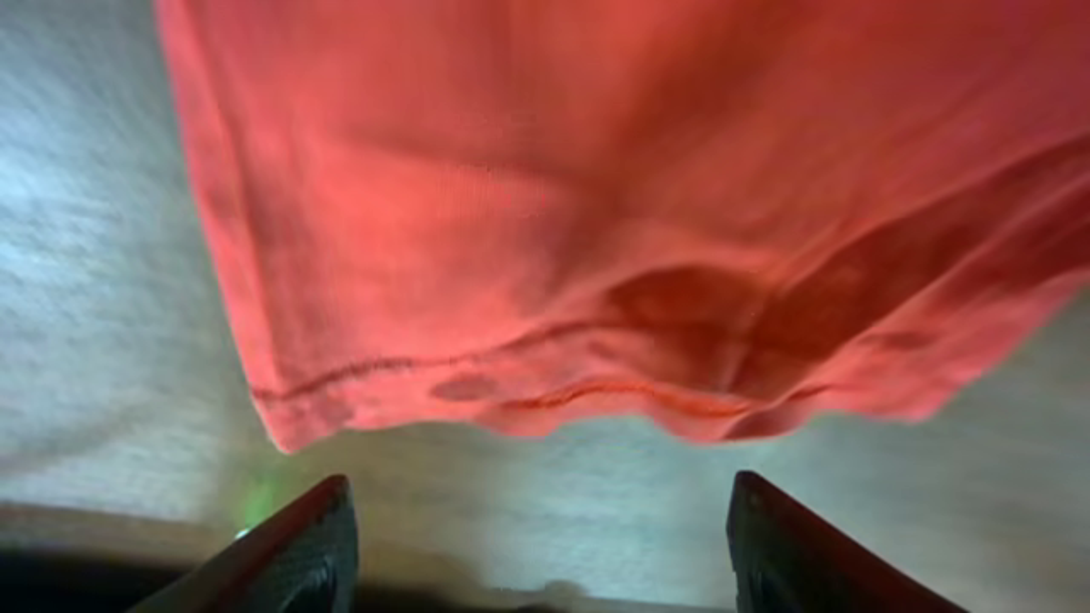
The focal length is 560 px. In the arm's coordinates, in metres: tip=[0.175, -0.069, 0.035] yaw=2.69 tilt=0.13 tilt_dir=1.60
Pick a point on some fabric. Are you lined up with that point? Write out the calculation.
Fabric: at (709, 215)
Spot straight below the gripper: (532, 349)
Gap right in the image ≈ 0.037 m
Gap up in the image ≈ 0.034 m
Image right, in the arm's axes = (cos(yaw), sin(yaw)) = (cos(2.69), sin(2.69)) = (-0.900, 0.436)
Image up, in the arm's axes = (-sin(yaw), cos(yaw)) = (-0.436, -0.900)
Move = gap right × image right + gap up × image up = 0.037 × (-0.900, 0.436) + 0.034 × (-0.436, -0.900) = (-0.048, -0.014) m
Target = tip + move = (0.175, -0.069) + (-0.048, -0.014) = (0.127, -0.083) m
Distance to move = √((-0.048)² + (-0.014)²) = 0.050 m
Lined up (within 0.02 m)? 0.050 ≥ 0.02, so no
